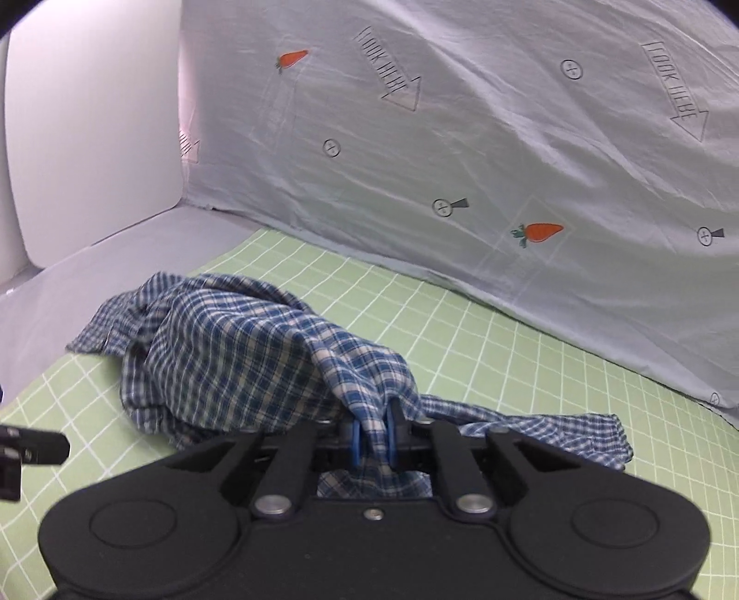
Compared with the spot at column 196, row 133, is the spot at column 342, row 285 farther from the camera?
No.
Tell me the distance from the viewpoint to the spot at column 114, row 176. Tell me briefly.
18.0 inches, roughly.
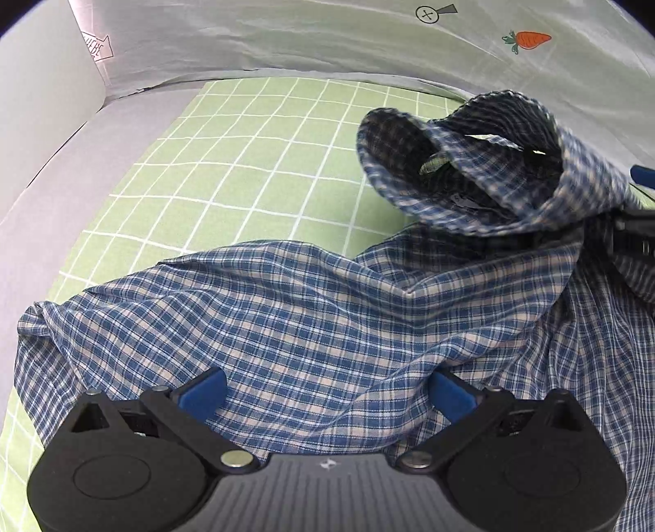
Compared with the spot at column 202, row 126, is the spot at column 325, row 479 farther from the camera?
No.
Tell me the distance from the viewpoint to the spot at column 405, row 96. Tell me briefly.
12.9 inches, roughly.
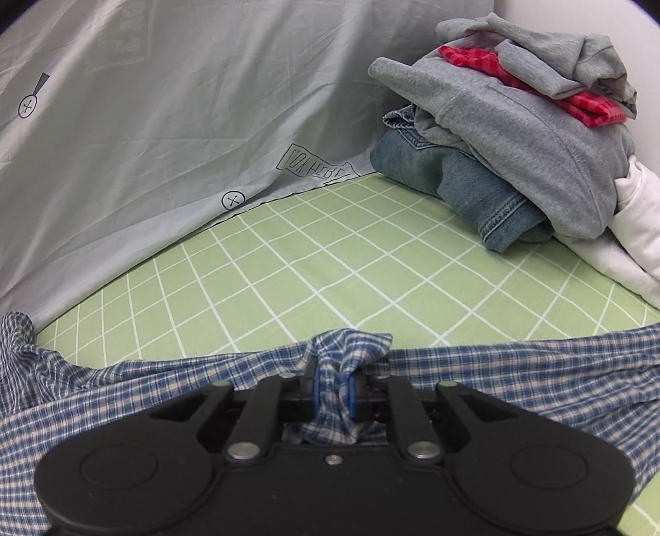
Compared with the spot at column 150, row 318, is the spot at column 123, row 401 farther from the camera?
No.
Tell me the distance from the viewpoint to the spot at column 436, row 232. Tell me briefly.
11.5 inches, roughly.
